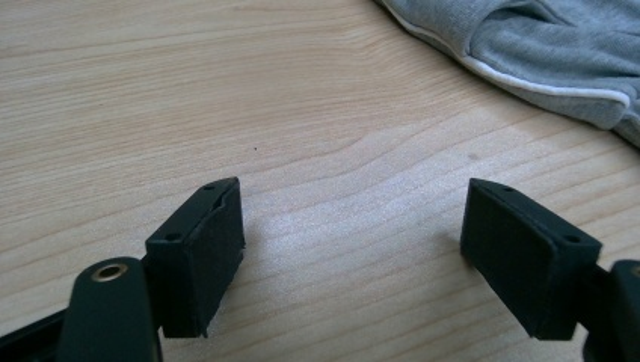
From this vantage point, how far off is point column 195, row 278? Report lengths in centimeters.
approximately 6.4 cm
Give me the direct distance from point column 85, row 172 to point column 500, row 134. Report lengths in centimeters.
approximately 15.7 cm
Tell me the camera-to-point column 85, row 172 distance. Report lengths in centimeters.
approximately 11.9 cm
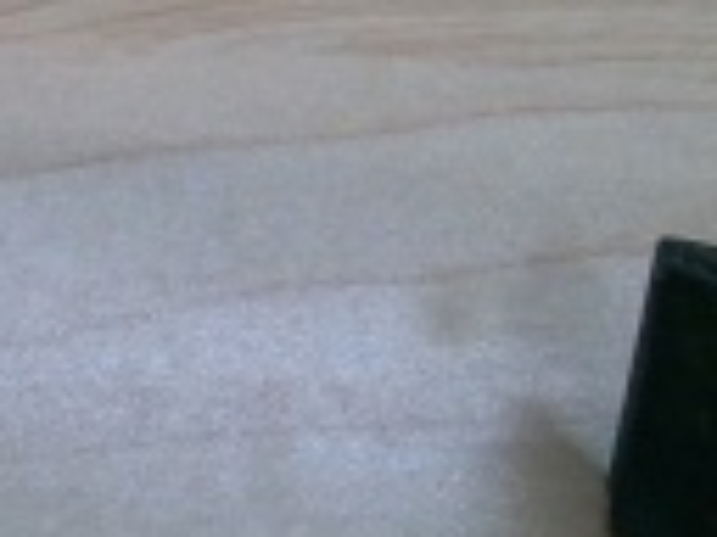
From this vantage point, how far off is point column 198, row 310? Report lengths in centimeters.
approximately 10.9 cm
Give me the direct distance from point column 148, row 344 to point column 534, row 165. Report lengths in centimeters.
approximately 4.2 cm
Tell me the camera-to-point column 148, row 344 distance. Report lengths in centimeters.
approximately 10.7 cm
